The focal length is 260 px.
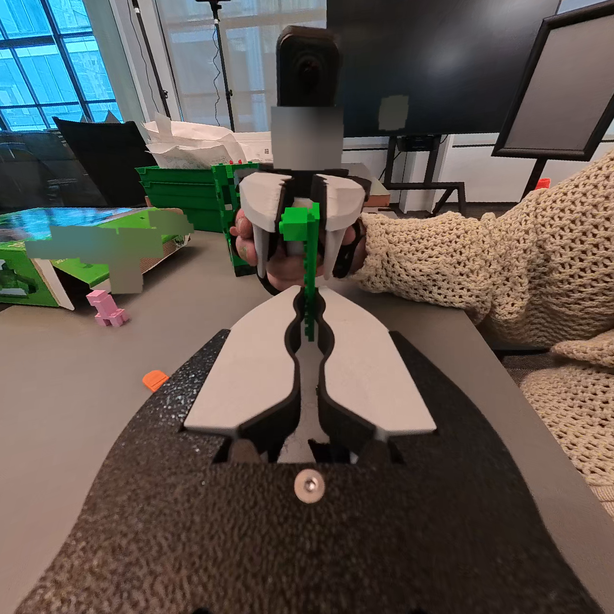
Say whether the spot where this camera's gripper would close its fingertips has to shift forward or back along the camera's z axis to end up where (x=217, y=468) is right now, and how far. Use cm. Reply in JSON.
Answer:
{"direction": "back", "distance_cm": 9.2}

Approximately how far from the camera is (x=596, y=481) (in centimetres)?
17.2

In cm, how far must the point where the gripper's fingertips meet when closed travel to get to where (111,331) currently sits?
25.6

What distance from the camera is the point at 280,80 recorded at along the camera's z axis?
0.180 meters

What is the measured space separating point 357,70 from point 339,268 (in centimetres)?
271.3

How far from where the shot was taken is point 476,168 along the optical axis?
3351mm

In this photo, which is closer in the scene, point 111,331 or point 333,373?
point 333,373

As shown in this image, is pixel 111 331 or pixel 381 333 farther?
pixel 111 331

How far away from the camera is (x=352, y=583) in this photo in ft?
0.127

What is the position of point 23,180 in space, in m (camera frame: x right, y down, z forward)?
(-3.038, -1.355, 2.760)

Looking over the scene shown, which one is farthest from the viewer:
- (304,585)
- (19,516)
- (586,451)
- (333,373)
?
(586,451)

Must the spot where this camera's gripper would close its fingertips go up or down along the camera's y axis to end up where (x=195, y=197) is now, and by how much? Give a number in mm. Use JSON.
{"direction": "up", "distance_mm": 222}

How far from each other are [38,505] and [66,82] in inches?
211.58

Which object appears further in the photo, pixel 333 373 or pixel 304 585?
pixel 333 373

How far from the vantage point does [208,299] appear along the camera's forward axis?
33.4 centimetres

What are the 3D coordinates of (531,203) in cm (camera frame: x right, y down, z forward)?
(21.6, -10.0, 24.7)

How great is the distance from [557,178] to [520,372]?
4.106 meters

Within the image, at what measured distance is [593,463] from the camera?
18.0cm

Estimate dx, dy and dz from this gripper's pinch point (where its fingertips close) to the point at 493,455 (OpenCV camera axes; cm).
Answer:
(4.2, 4.3, -8.5)

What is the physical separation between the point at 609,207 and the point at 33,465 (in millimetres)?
453

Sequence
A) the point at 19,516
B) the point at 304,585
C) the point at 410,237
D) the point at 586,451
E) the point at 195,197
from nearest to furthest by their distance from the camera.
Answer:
the point at 304,585, the point at 19,516, the point at 586,451, the point at 410,237, the point at 195,197

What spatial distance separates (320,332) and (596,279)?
274 mm

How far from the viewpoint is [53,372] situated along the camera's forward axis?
0.231 meters

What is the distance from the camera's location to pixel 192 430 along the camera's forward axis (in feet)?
0.207

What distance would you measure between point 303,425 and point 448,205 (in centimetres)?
410.5

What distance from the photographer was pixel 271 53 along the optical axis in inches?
124.21

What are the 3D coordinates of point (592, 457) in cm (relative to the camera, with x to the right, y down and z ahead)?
(20.4, 10.8, 18.4)
